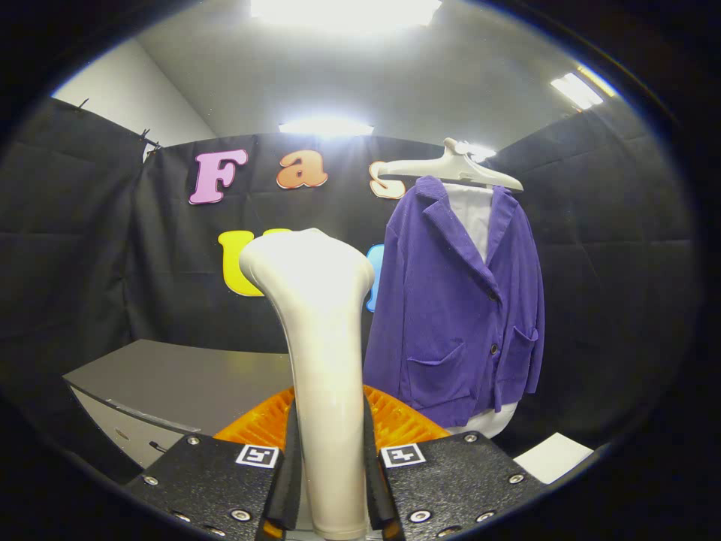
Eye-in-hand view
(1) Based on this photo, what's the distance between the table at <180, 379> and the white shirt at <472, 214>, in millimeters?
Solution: Approx. 680 millimeters.
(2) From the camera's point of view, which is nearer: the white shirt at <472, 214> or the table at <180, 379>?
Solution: The table.
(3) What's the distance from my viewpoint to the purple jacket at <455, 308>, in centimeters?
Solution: Approx. 44.0 centimeters.
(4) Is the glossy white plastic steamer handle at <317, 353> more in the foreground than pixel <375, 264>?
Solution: Yes.
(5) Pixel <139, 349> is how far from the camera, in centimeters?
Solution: Approx. 37.8 centimeters.
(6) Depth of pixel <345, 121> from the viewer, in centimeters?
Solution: Approx. 259.7 centimeters.
